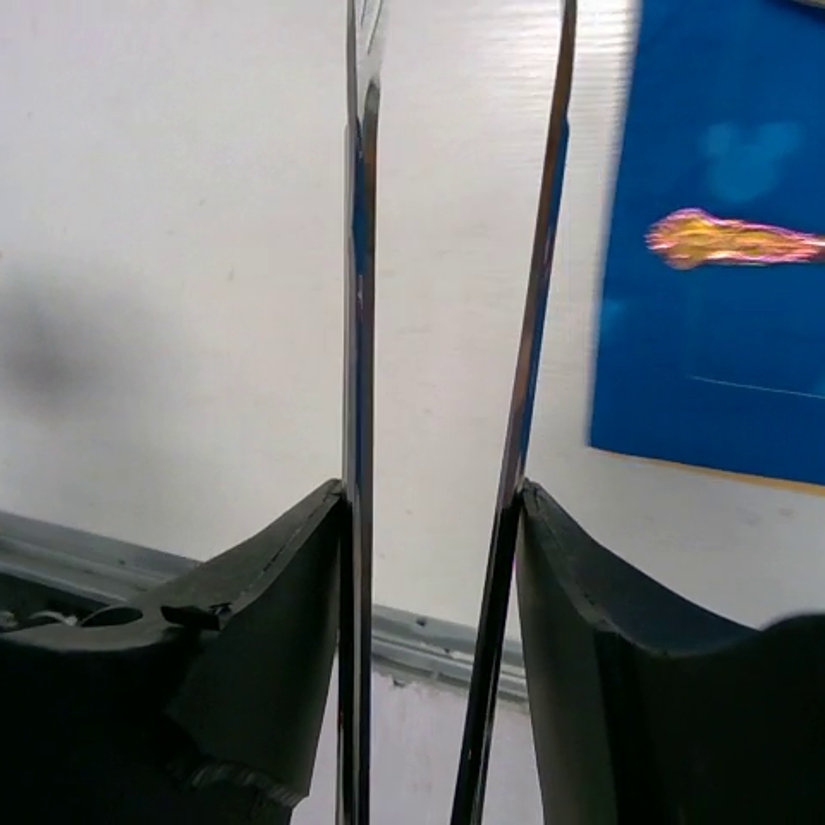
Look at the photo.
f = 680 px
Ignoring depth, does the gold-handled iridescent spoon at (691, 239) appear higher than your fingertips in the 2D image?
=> yes
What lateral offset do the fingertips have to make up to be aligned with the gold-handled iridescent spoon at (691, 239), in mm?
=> right: 109 millimetres
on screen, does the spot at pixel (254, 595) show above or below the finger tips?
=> below
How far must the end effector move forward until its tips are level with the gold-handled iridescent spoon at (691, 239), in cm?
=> roughly 17.3 centimetres
